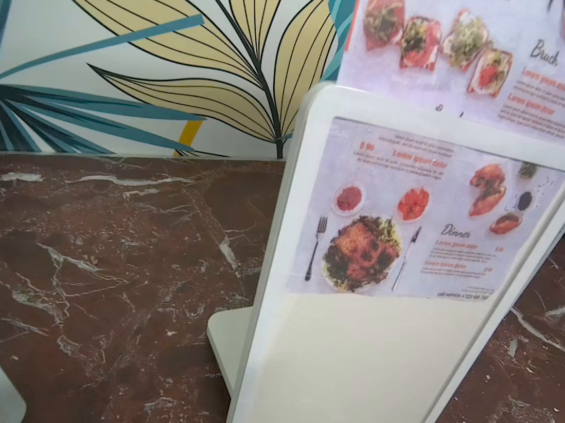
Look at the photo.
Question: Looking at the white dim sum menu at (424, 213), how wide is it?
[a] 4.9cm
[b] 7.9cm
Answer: [b]

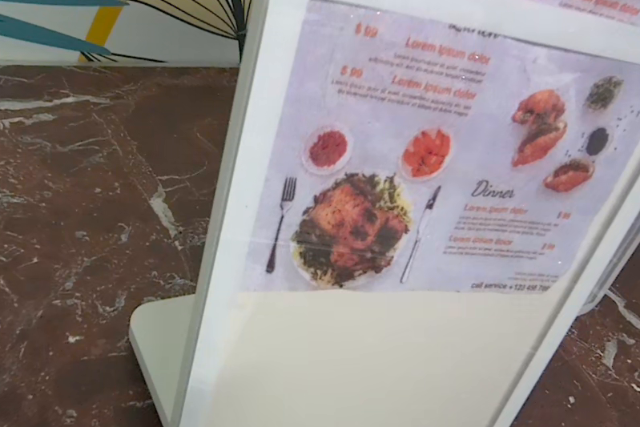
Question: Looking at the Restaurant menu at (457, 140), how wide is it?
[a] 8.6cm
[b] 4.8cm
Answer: [a]

